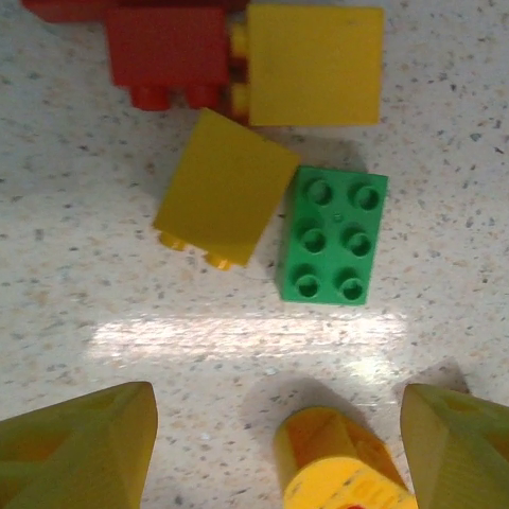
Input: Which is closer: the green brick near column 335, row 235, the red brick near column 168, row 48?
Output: The red brick.
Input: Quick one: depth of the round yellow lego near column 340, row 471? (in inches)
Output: 6.1 inches.
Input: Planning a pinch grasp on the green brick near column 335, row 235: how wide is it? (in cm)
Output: 3.1 centimetres.
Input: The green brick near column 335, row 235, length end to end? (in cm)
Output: 4.7 centimetres.
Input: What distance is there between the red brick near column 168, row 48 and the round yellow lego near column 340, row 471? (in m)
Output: 0.154 metres.
